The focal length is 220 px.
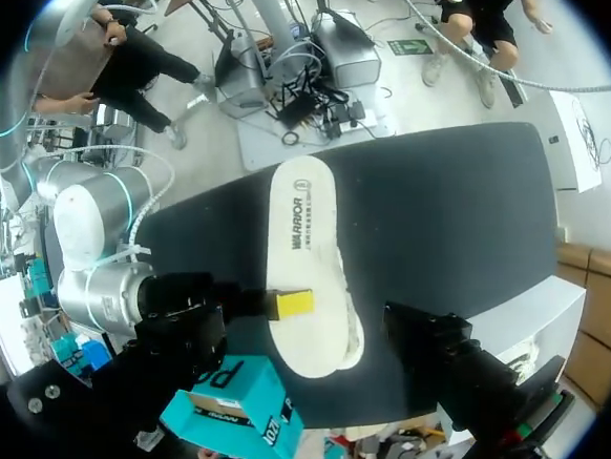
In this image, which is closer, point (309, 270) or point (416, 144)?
point (309, 270)

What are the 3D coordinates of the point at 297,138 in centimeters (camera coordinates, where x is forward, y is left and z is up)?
(109.6, 3.7, 47.7)

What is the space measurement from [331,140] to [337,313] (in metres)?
0.99

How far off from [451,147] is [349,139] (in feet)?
2.45

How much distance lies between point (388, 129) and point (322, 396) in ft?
3.82

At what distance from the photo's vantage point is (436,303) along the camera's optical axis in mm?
351

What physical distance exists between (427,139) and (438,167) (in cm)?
6.0

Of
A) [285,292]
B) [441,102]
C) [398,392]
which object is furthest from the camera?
[441,102]

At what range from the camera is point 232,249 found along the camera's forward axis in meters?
0.44

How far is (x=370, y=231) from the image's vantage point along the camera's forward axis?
1.262 ft

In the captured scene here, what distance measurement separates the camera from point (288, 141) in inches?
43.72

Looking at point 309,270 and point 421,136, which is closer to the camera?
point 309,270

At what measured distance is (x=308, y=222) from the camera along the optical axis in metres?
0.22

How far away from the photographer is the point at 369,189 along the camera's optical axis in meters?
0.39

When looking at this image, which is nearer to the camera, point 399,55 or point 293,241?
point 293,241

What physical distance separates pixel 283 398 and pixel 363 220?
0.43 m

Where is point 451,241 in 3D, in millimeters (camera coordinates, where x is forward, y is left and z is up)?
(349, -272, -23)

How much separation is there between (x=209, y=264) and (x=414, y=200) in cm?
43.8

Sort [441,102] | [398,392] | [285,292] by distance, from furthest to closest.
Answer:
[441,102] → [398,392] → [285,292]

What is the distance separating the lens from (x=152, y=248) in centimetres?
50.3

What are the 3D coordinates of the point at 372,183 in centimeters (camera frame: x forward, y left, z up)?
(38.5, -12.1, 8.3)

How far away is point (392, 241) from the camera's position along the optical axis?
14.78 inches

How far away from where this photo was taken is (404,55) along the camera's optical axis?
103.6 centimetres
